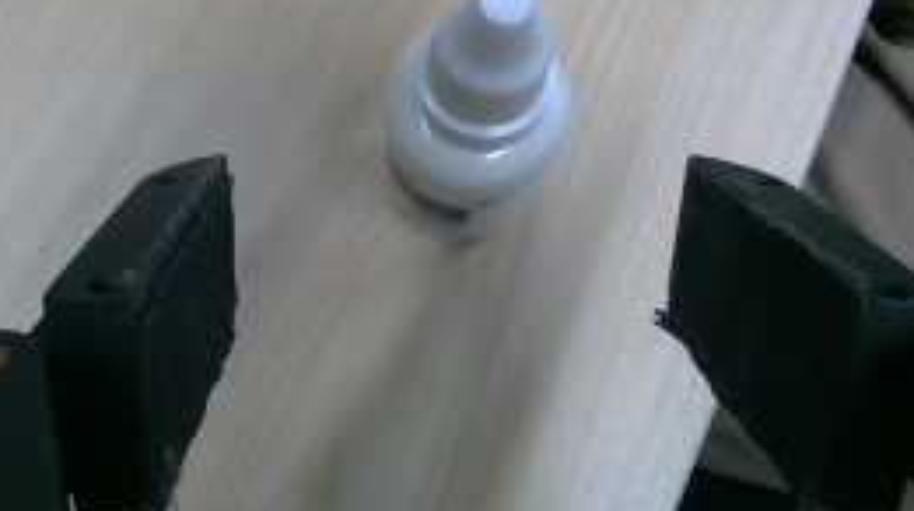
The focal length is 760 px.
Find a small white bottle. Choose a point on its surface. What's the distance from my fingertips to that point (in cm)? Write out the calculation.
Where the fingertips would meet: at (457, 201), depth ≈ 11.2 cm
Small white bottle: at (478, 113), depth ≈ 11.1 cm
Ahead = object depth − fingertip depth = 11.1 − 11.2 = -0.1 cm
Right of the fingertips ≈ 0.3 cm
Down from the fingertips ≈ -1.3 cm
Distance = √(ahead² + right² + down²) = √((-0.1)² + 0.3² + (-1.3)²) = 1.3 cm
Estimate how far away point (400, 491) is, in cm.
15.5
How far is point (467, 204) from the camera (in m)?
0.128
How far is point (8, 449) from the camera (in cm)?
5.6
